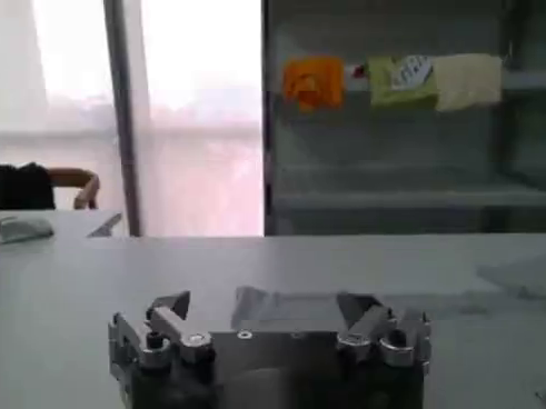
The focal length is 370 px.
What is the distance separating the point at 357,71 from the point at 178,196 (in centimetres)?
104.8

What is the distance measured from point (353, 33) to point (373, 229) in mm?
798

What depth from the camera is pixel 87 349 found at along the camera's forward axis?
0.363 m

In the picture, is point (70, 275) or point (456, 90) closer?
point (70, 275)

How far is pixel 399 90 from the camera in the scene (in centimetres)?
113.2

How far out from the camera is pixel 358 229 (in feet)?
5.283

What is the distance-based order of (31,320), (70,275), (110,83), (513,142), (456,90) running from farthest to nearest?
(110,83), (513,142), (456,90), (70,275), (31,320)

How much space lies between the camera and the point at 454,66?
1.137 meters

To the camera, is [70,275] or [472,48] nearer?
[70,275]

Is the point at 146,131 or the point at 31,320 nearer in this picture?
the point at 31,320

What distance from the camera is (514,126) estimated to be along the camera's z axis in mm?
1470

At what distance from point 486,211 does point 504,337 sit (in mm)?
1361

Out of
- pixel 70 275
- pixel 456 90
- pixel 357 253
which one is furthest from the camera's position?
pixel 456 90

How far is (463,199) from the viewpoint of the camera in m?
1.219

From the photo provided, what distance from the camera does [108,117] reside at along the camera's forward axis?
5.774 feet

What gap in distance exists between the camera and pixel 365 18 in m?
1.461

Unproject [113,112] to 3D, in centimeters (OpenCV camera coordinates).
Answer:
(-78.4, -45.2, 174.8)

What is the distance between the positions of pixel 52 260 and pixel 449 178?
1.360 meters

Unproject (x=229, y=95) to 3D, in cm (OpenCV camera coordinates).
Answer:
(-20.3, -50.4, 168.5)

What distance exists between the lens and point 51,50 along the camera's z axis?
1.683 metres

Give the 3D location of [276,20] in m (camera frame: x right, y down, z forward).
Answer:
(0.010, -0.726, 1.457)

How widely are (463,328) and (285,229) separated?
3.977 feet

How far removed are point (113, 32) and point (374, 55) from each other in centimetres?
116.8
